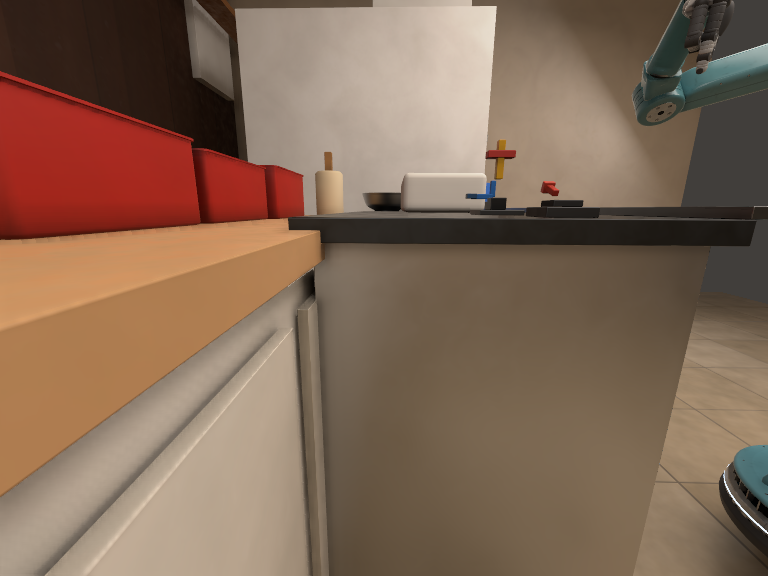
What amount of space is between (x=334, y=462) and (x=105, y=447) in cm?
54.1

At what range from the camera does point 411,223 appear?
1.669ft

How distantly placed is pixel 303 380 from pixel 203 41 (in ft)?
9.13

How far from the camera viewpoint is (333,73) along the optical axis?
6.148 ft

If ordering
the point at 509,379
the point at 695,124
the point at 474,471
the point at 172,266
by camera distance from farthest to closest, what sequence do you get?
the point at 695,124, the point at 474,471, the point at 509,379, the point at 172,266

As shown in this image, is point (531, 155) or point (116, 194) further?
point (531, 155)

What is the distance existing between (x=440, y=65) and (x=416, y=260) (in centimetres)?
178.9

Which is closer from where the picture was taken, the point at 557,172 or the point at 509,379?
the point at 509,379

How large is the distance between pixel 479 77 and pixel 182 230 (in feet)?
6.37

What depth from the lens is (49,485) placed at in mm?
149

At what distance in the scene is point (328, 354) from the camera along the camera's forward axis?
59.6 centimetres

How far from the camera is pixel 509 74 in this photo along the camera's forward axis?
8.968 feet

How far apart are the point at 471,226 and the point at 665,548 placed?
1149mm

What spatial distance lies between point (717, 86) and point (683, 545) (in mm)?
1212

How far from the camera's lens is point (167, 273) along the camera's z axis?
17.2 cm

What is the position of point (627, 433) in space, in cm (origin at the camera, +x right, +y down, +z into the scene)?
(45.6, 27.3, 61.7)

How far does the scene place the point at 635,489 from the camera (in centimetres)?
64.6

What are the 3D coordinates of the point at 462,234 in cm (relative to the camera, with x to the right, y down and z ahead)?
(12.2, -8.3, 51.0)

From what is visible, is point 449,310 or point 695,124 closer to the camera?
point 449,310

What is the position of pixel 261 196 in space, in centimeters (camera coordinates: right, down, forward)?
(-35.7, -26.7, 96.0)

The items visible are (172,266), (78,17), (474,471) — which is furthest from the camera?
(78,17)

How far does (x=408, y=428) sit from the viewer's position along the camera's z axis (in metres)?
0.63

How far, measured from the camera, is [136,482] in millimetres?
189
